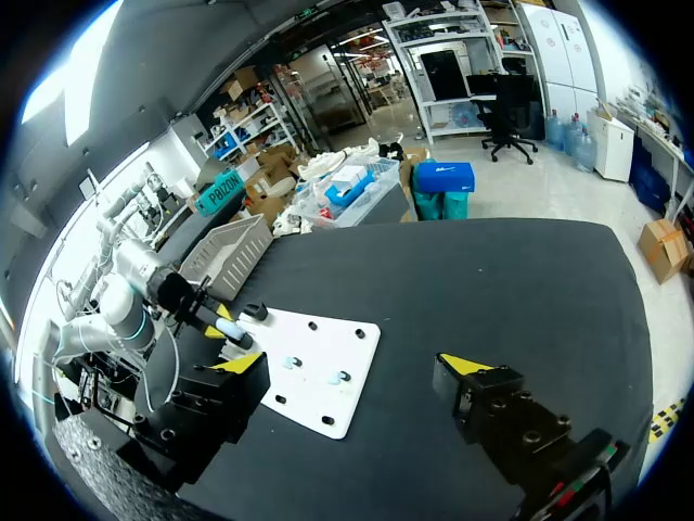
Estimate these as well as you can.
How far is the surface at (356,85) from where the picture was taken (metres)? Roughly is fine. Digits only.
3.8
How far is the surface at (466,154) from where the picture was taken (metres)? Roughly is fine. Digits only.
2.0
How far is the surface at (487,182) from where the picture was taken (metres)? Roughly is fine. Digits only.
1.6
How far is the surface at (187,195) from where the picture was taken (metres)? Roughly is fine. Digits only.
3.5
How far is the surface at (406,238) from where the picture was taken (metres)? Roughly is fine. Digits only.
0.4
How far is the surface at (518,117) from where the picture was taken (metres)? Roughly is fine. Digits only.
1.4
How far is the surface at (352,144) from me, looking through this camera (metres)? Roughly is fine. Digits only.
3.6
